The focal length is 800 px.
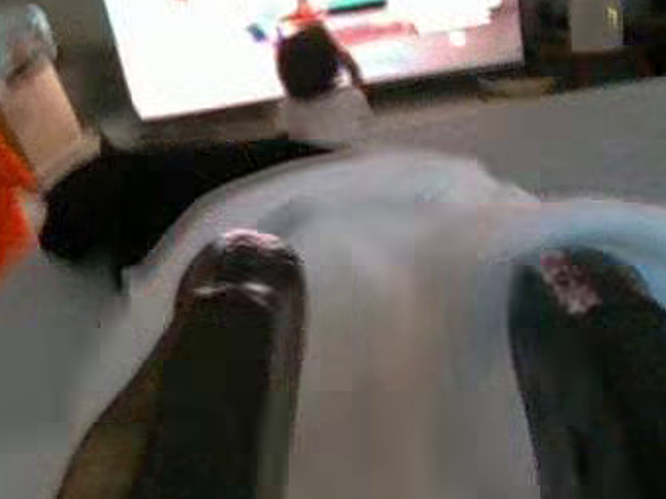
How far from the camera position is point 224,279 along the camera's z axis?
0.088 m

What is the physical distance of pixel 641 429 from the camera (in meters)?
0.064

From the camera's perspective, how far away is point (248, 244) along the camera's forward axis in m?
0.103

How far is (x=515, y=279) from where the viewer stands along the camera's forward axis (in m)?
0.098

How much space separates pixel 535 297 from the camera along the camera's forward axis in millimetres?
91

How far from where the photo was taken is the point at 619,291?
0.268 feet

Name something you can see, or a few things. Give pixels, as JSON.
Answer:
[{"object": "white cloth", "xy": [393, 413]}]

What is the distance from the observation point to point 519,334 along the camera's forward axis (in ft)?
0.312

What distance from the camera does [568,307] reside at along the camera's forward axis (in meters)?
0.083
